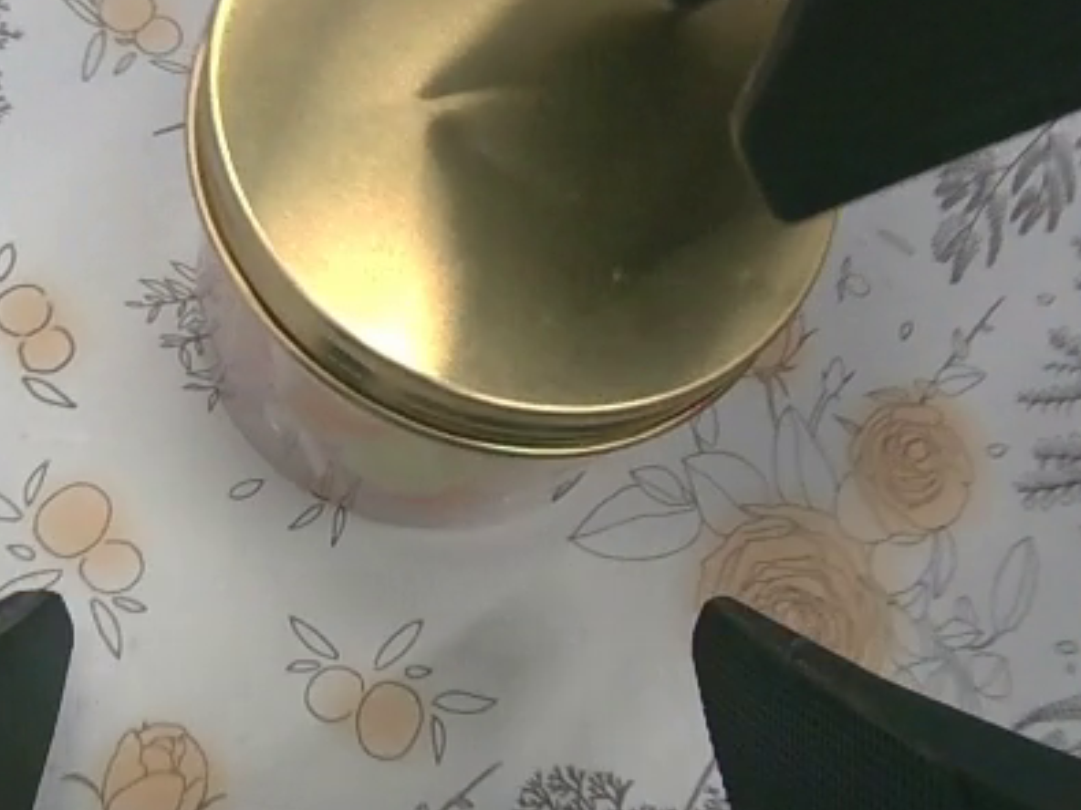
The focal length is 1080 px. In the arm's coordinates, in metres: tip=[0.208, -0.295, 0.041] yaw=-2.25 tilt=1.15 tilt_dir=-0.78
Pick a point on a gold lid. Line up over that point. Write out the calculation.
Gold lid: pixel (474, 187)
Spot straight below the gripper: (336, 646)
Gap right in the picture ≈ 0.003 m
Gap up in the picture ≈ 0.045 m
Picture right, in the arm's axes = (cos(yaw), sin(yaw)) = (cos(-2.25), sin(-2.25)) = (-0.628, -0.778)
Picture up, in the arm's axes = (-sin(yaw), cos(yaw)) = (0.778, -0.628)
Move = gap right * picture right + gap up * picture up = 0.003 * (-0.628, -0.778) + 0.045 * (0.778, -0.628) = (0.033, -0.031) m
Target = tip + move = (0.208, -0.295) + (0.033, -0.031) = (0.241, -0.326) m
Distance to move = sqrt(0.033^2 + (-0.031)^2) = 0.045 m
Lined up to begin with (within 0.02 m)? 0.045 >= 0.02, so no
